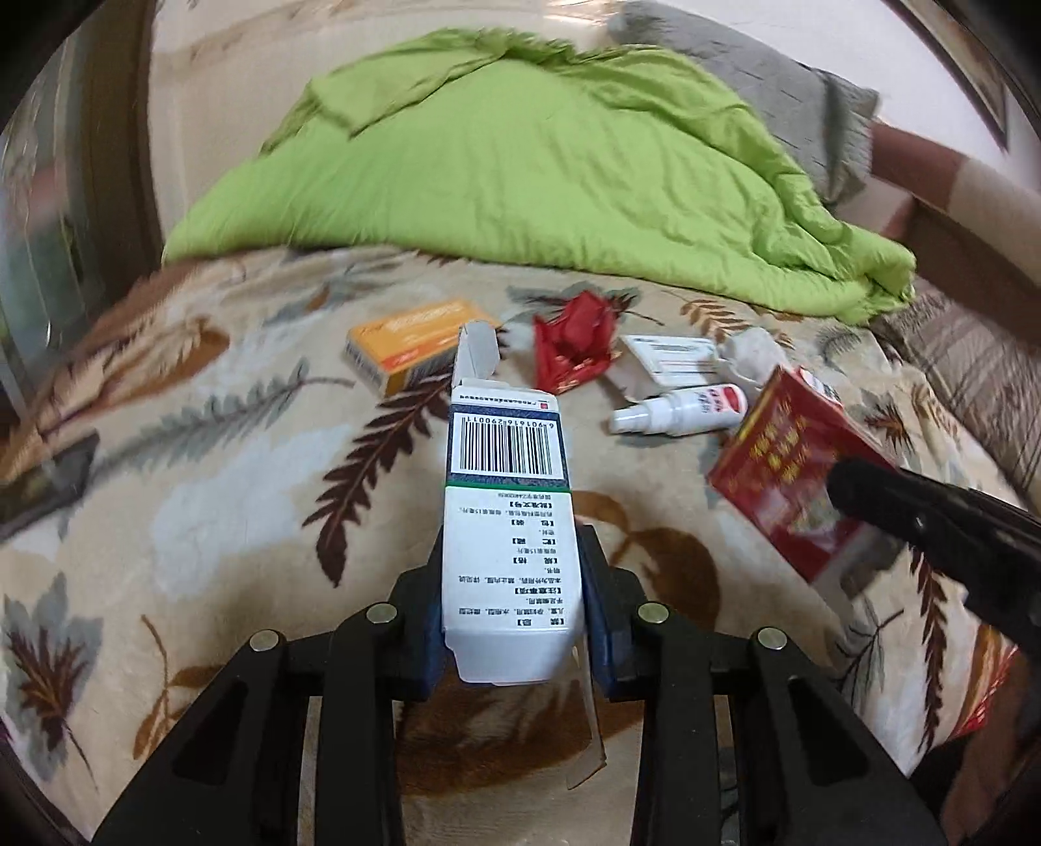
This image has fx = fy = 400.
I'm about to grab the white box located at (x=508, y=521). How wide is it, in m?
0.034 meters.
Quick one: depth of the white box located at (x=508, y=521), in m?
0.100 meters.
